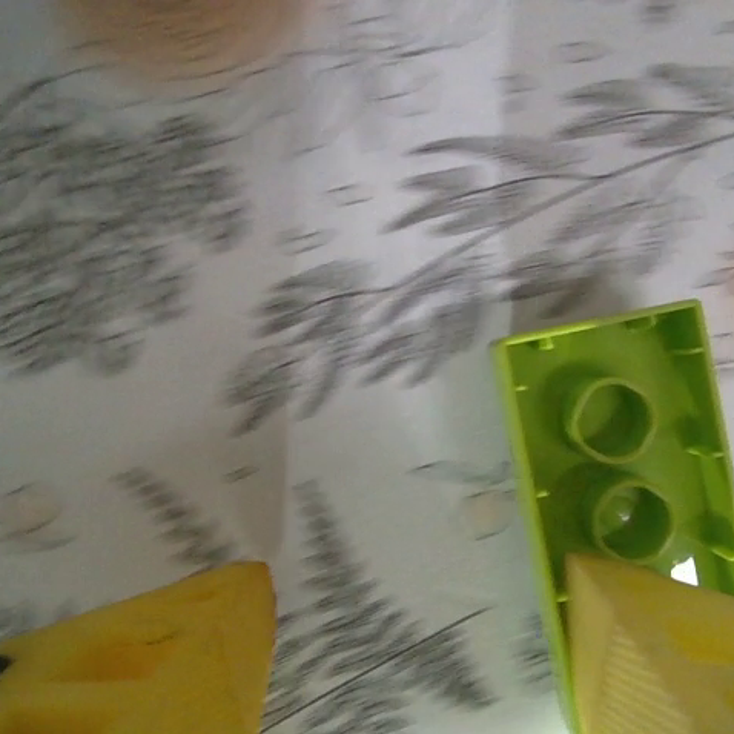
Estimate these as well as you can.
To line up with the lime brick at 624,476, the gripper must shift right.
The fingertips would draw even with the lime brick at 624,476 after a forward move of 0.9 centimeters.
